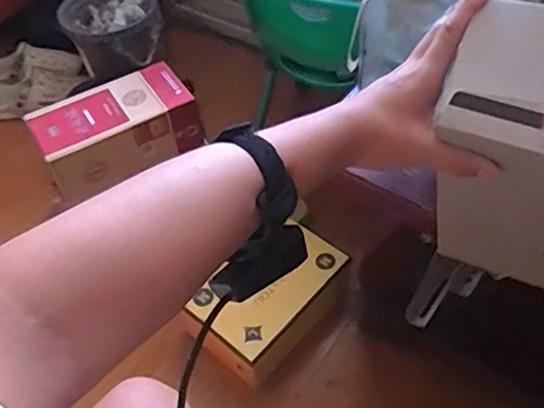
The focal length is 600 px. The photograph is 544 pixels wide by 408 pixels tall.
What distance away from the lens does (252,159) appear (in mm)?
364

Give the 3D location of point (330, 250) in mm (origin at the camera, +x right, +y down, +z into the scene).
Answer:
(116, 90, 1166)

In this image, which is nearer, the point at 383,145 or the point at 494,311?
the point at 383,145

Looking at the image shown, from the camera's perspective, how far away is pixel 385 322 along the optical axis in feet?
3.698

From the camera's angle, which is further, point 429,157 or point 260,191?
point 429,157

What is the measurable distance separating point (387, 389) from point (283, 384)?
194 mm

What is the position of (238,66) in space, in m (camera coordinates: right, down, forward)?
(-0.108, -0.448, 1.934)

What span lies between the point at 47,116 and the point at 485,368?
887 millimetres

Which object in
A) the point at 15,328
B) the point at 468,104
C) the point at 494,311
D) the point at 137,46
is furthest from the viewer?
the point at 137,46

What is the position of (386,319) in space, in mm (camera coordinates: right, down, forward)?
(217, 219, 1128)

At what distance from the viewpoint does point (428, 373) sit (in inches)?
42.00

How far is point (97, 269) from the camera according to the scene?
0.929 ft

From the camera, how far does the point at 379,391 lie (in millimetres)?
1082

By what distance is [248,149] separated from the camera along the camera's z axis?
37.2 cm

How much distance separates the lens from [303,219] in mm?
1295

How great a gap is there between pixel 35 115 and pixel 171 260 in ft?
2.831

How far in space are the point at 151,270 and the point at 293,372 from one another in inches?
34.76

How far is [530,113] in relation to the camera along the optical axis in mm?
399

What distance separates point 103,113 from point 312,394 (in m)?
0.639

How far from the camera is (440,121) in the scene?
1.391ft

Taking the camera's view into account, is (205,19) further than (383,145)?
Yes

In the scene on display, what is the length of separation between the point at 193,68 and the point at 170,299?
1.714 meters

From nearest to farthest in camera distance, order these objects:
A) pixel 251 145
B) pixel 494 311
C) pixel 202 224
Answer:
pixel 202 224
pixel 251 145
pixel 494 311
